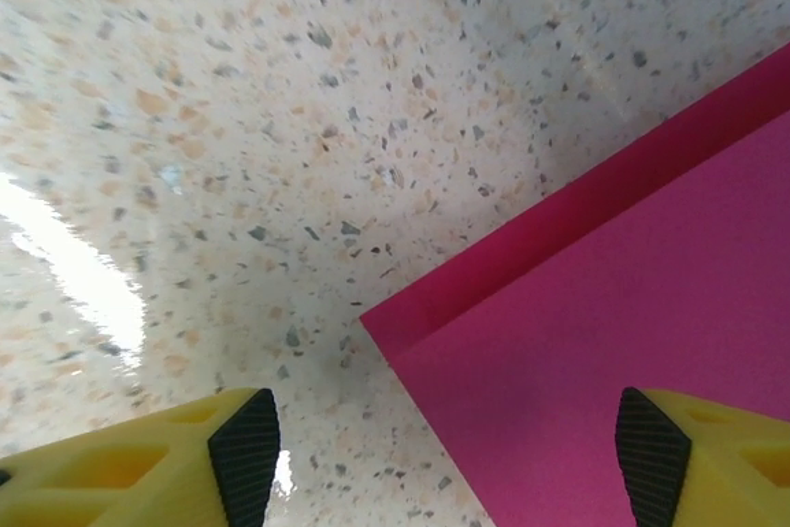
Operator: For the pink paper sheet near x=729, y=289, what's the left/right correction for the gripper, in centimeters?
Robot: Right by 7 centimeters.
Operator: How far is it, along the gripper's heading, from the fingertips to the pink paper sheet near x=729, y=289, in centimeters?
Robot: 4 centimeters.
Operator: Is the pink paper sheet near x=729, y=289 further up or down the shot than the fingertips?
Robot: Up.
